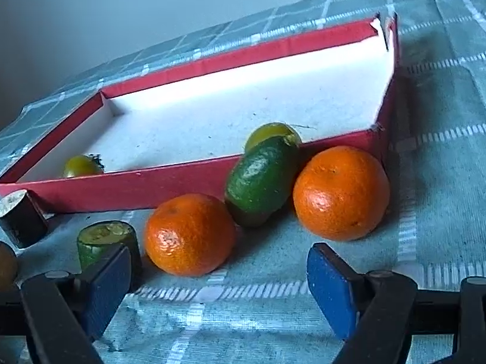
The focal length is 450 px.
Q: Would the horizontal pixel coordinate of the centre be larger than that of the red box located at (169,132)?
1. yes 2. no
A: 1. yes
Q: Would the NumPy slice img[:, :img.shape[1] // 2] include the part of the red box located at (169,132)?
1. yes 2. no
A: 1. yes
